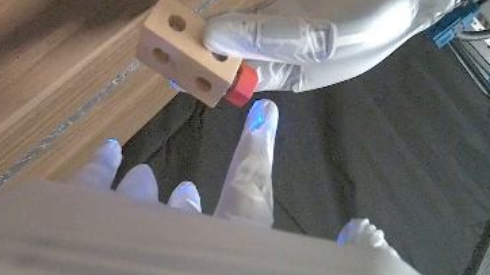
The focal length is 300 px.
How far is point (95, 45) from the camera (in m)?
0.264
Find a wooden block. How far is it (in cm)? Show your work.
Position in the image: (171, 50)
Endpoints: (145, 22), (233, 80)
Apparent size = √((233 - 145)² + (80 - 22)²) = 105 px
True size ≈ 5.8 cm
Distance from the camera = focal length · true size / apparent size = 300 · 5.8 / 105 = 16.6 cm
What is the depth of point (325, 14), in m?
0.183
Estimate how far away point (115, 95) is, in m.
0.381
